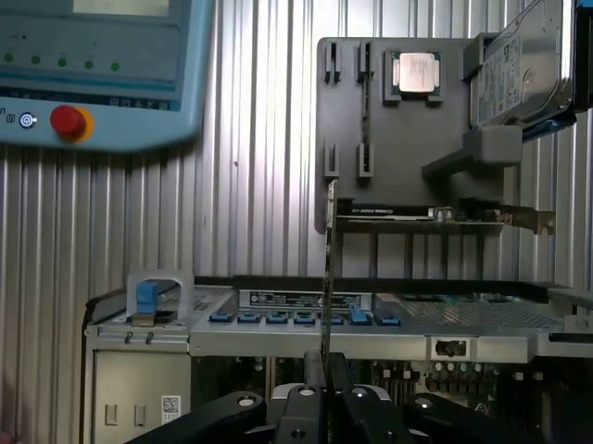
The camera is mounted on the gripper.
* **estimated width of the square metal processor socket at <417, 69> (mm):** 50
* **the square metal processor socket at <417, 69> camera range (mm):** 387
